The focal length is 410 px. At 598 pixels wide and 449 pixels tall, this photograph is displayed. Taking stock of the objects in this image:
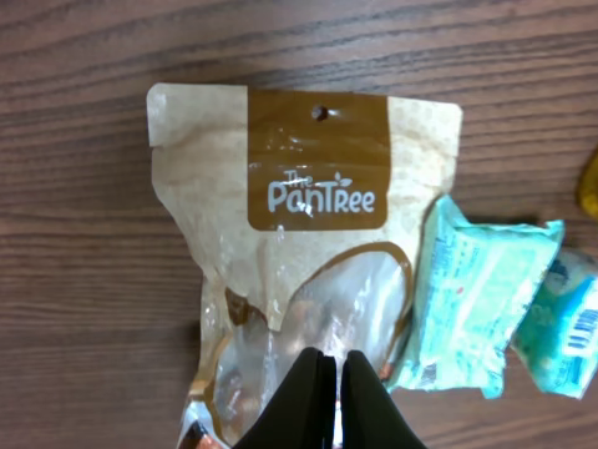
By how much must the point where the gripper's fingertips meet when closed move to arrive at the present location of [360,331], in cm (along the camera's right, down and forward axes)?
(2.5, 2.1, 11.1)

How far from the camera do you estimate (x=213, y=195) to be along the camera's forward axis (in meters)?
0.19

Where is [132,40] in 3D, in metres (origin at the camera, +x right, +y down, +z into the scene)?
(-0.076, -0.084, 0.192)

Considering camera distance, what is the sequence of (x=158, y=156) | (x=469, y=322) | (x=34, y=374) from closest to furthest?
(x=158, y=156) → (x=469, y=322) → (x=34, y=374)

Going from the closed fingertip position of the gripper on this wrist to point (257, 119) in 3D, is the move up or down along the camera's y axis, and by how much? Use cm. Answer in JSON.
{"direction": "up", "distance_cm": 8.1}

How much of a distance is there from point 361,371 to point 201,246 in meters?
0.14

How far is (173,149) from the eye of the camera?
18.6 cm

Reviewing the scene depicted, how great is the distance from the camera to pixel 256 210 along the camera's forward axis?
0.18 meters

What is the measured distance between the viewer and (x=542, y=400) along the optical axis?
27.9cm

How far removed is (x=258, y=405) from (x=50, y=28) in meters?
0.20

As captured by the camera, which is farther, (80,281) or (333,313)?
(80,281)

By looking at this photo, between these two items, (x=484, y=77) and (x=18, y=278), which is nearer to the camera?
(x=484, y=77)

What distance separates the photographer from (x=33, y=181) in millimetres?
210

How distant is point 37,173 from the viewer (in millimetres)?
209

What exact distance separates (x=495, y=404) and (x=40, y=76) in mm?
335

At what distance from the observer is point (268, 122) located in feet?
0.60

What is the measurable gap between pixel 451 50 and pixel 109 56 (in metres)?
0.17

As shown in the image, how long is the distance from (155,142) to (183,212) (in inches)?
1.31

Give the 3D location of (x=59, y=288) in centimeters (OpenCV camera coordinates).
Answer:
(-12.9, 3.5, 23.0)

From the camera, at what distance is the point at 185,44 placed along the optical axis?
0.634ft

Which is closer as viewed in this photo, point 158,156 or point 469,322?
point 158,156

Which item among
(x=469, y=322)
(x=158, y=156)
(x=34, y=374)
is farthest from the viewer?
(x=34, y=374)

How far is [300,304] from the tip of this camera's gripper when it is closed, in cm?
10.2

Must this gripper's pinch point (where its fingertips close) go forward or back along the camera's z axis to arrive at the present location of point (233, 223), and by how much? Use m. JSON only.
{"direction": "forward", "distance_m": 0.093}

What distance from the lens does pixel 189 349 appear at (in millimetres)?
247

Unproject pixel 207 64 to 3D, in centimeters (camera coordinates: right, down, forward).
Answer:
(-4.3, -7.6, 19.6)

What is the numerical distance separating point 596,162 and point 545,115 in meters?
0.04
